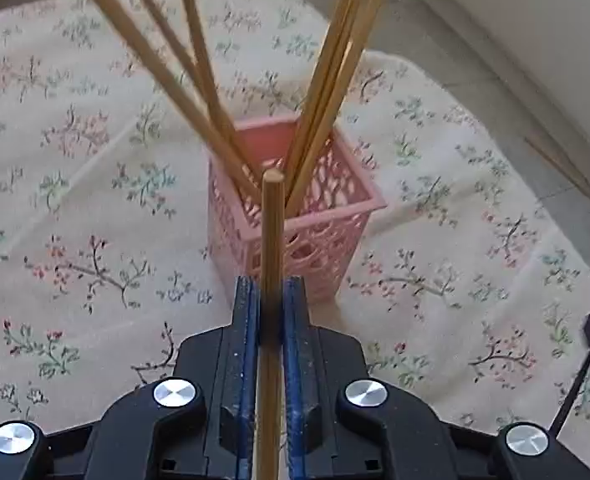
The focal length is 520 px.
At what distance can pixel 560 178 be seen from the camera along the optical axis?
853 mm

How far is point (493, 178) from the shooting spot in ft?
1.40

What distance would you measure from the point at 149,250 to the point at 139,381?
0.301 ft

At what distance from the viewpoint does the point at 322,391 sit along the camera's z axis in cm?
9.0

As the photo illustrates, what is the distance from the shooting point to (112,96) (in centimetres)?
39.2

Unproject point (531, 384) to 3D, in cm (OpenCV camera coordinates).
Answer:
(16.5, 10.5, 32.6)

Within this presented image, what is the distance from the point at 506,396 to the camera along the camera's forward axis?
319 millimetres

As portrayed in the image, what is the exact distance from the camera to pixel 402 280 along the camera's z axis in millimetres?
355

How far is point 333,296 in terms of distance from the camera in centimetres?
33.7

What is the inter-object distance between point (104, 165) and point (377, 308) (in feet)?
0.72

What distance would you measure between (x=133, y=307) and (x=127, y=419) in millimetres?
245

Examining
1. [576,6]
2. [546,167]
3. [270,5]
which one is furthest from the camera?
[546,167]

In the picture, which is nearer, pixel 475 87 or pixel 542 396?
pixel 542 396

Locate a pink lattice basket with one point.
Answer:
(297,226)

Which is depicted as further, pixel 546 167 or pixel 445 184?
pixel 546 167

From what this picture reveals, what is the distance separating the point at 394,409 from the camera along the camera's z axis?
0.269 ft

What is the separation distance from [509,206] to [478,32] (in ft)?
2.41

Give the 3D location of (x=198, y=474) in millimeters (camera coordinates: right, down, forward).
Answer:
(-14, 36, 72)
